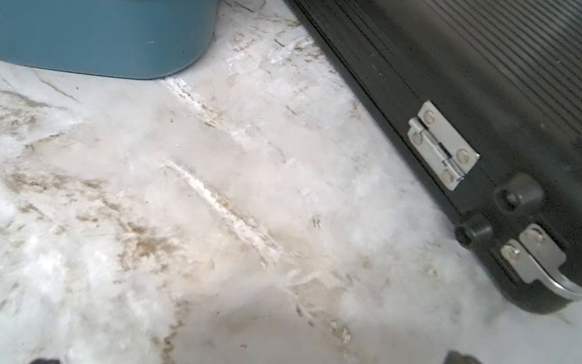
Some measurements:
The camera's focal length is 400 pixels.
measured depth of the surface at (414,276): 18 cm
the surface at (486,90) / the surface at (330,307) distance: 10 cm
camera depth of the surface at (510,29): 18 cm
